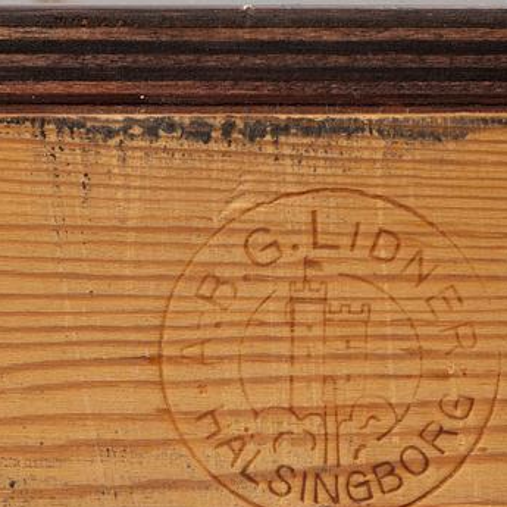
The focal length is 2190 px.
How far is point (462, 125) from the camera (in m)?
0.276
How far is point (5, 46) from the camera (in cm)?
28.0
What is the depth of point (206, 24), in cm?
28.0
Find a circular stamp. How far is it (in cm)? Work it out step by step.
Pixel: (329, 356)
Edges: (206, 244), (456, 470)
Span in pixels = sqrt((456 - 206)^2 + (470 - 244)^2) = 337 px
Physical span ≈ 4.3 cm
Depth = focal length * physical span / span in pixels = 2190 * 4.3 / 337 = 27.9 cm
